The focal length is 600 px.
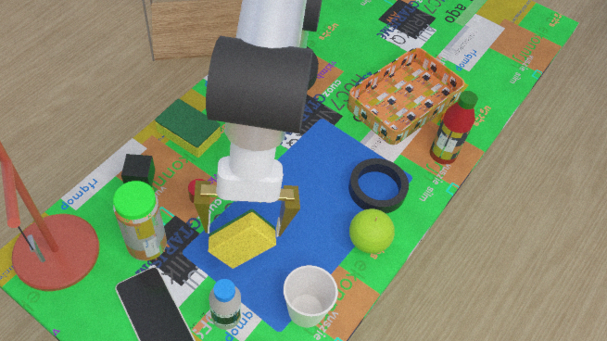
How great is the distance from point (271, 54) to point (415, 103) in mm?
583

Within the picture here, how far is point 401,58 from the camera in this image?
1225mm

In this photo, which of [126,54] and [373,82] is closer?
[373,82]

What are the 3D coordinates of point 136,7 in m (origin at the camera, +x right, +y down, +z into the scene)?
(-0.667, -0.650, 2.392)

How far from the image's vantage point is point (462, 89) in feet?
4.057

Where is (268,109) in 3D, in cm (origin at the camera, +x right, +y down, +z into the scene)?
(-4.0, -6.8, 67.7)

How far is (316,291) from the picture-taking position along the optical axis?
93.6cm

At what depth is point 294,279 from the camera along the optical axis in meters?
0.903

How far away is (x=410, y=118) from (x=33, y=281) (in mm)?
729

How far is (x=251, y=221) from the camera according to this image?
86.7 centimetres

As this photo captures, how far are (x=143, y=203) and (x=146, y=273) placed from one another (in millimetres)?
145

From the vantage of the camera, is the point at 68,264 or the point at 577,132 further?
the point at 577,132

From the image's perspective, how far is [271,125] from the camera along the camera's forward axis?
697 mm

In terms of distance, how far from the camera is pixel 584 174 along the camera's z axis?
2.088 m

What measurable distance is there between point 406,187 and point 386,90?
0.809ft

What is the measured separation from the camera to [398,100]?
1.202 meters

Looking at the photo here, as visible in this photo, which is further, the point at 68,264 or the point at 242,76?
the point at 68,264
